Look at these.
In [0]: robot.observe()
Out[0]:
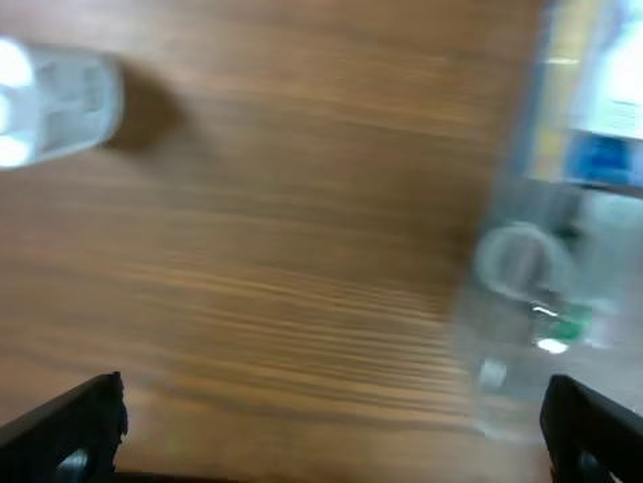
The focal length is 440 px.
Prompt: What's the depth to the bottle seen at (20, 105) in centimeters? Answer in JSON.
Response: {"answer_cm": 21.0}

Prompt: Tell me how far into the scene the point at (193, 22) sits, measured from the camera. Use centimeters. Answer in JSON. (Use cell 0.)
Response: {"answer_cm": 28.8}

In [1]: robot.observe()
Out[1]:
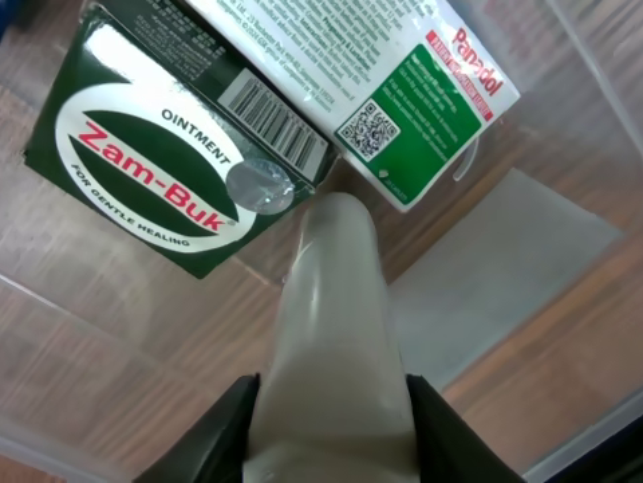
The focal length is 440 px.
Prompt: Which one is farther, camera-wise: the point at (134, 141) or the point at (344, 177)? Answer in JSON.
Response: {"answer": "point at (344, 177)"}

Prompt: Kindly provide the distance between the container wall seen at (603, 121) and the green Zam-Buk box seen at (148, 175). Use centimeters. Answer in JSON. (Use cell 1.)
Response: {"answer_cm": 16.4}

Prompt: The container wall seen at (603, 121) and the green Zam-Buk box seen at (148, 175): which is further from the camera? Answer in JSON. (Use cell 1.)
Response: {"answer": "container wall"}

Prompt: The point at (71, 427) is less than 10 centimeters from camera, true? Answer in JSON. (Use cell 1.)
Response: {"answer": false}

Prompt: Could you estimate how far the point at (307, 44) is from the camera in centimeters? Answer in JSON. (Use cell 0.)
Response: {"answer_cm": 29.1}

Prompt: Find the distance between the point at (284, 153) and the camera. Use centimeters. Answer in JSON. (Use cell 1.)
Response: {"answer_cm": 11.9}

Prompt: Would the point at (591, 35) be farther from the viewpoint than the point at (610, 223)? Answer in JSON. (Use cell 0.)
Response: {"answer": false}

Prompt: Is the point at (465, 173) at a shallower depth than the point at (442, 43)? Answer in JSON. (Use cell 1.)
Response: {"answer": false}

